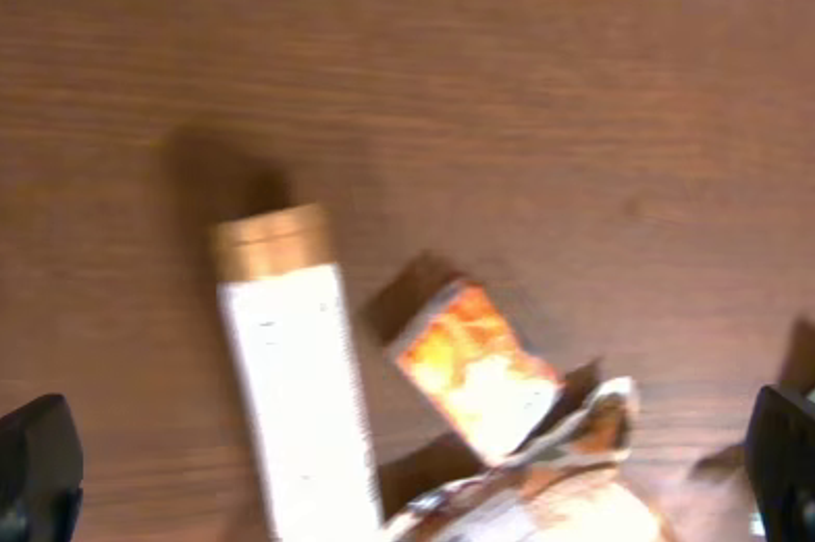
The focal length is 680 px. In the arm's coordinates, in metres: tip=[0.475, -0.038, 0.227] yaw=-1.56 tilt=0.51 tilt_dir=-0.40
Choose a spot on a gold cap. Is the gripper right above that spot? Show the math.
Gold cap: at (271, 244)
Where the gripper would land: (313, 274)
Offset right in the image ≈ -0.018 m
Offset up in the image ≈ 0.013 m
Image right, in the arm's axes = (cos(yaw), sin(yaw)) = (cos(-1.56), sin(-1.56)) = (0.011, -1.000)
Image up, in the arm's axes = (-sin(yaw), cos(yaw)) = (1.000, 0.011)
Move = offset right * image right + offset up * image up = -0.018 * (0.011, -1.000) + 0.013 * (1.000, 0.011) = (0.013, 0.018) m
Target = tip + move = (0.475, -0.038) + (0.013, 0.018) = (0.488, -0.020) m
Length of the move = sqrt(0.013^2 + 0.018^2) = 0.022 m
Lined up (within 0.02 m)? 0.022 >= 0.02, so no
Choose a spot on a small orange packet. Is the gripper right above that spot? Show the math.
Small orange packet: at (487, 383)
Where the gripper would land: (313, 274)
Offset right in the image ≈ 0.082 m
Offset up in the image ≈ -0.054 m
Image right, in the arm's axes = (cos(yaw), sin(yaw)) = (cos(-1.56), sin(-1.56)) = (0.011, -1.000)
Image up, in the arm's axes = (-sin(yaw), cos(yaw)) = (1.000, 0.011)
Move = offset right * image right + offset up * image up = 0.082 * (0.011, -1.000) + (-0.054) * (1.000, 0.011) = (-0.053, -0.083) m
Target = tip + move = (0.475, -0.038) + (-0.053, -0.083) = (0.422, -0.121) m
Length of the move = sqrt((-0.053)^2 + (-0.083)^2) = 0.098 m
Lined up (within 0.02 m)? 0.098 >= 0.02, so no
